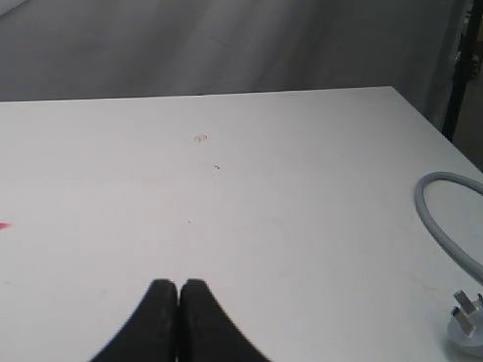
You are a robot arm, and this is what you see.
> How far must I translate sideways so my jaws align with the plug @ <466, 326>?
Estimate: 17.6 centimeters to the right.
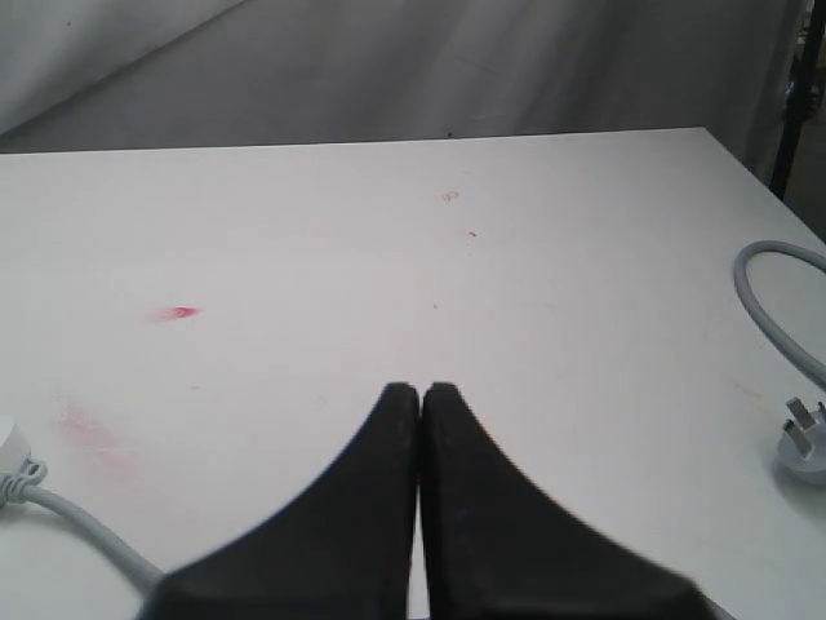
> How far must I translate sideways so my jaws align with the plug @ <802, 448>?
Estimate: 17.6 centimeters to the right.
